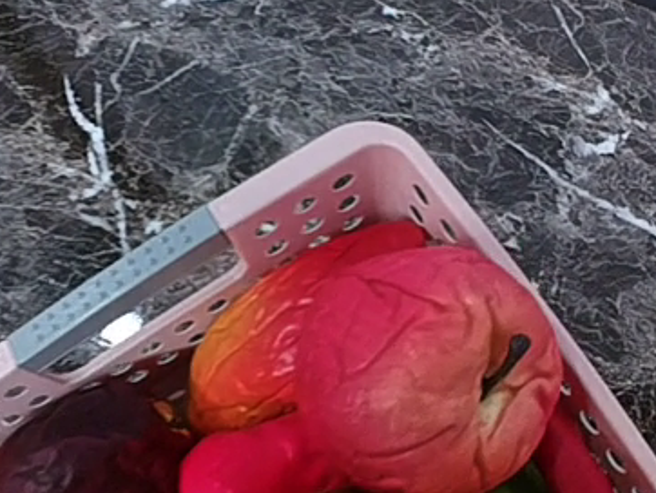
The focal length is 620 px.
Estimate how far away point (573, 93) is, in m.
0.282
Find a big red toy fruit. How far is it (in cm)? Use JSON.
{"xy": [430, 356], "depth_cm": 12.6}
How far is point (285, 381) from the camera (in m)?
0.198
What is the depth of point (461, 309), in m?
0.129
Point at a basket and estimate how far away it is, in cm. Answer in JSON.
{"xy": [365, 174], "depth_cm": 20.0}
